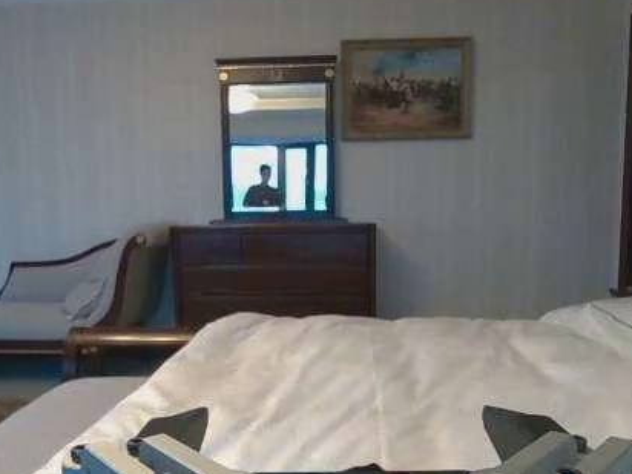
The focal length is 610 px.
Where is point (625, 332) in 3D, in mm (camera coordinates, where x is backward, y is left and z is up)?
(-1471, -758, -233)

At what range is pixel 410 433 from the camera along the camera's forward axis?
35.95 inches

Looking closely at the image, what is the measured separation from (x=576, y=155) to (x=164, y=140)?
2.55m

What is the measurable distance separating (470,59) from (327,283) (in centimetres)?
164.4

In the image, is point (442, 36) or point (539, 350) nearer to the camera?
point (539, 350)

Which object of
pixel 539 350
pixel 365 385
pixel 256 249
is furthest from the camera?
pixel 256 249

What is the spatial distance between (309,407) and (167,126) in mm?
3103

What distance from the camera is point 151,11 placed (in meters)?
3.80

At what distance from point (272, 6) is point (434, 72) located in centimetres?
106.7

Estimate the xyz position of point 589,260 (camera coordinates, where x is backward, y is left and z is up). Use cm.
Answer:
(-378.8, -171.2, -14.5)

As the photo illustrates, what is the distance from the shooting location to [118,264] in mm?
3150

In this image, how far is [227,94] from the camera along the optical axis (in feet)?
12.40

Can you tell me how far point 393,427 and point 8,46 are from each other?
151.85 inches

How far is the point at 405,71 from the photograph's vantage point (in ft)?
12.37

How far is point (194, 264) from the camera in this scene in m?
3.40

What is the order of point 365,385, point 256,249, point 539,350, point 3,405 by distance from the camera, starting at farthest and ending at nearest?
1. point 256,249
2. point 3,405
3. point 539,350
4. point 365,385

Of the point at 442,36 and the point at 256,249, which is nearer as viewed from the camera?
the point at 256,249

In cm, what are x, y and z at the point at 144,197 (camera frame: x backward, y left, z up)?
(-386.3, 108.8, 25.1)

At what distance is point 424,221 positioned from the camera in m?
3.82

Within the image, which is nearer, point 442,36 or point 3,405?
point 3,405

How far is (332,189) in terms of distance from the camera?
12.463ft

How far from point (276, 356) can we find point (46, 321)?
7.342ft

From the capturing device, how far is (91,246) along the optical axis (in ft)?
12.76
